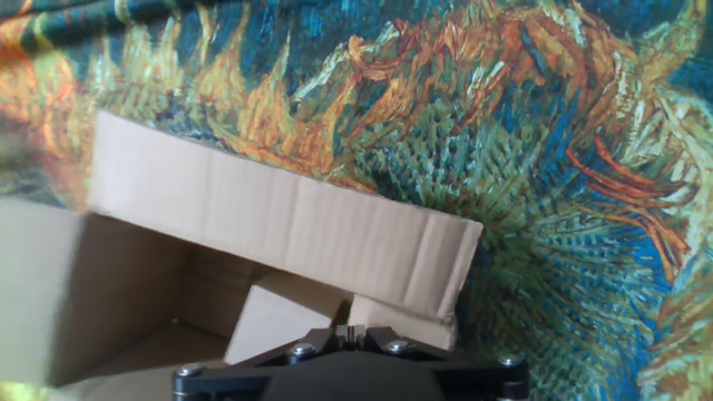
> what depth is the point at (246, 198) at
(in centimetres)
About 24.8 cm.
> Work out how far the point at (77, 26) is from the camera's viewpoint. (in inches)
About 15.7 in.
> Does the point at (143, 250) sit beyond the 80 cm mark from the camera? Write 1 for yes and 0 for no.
0
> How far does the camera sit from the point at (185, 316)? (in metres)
The camera is 0.407 m from the point at (185, 316).
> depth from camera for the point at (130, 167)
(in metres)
Roughly 0.260 m from the viewpoint.
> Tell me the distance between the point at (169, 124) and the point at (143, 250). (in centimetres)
Straight line: 12.3 cm.
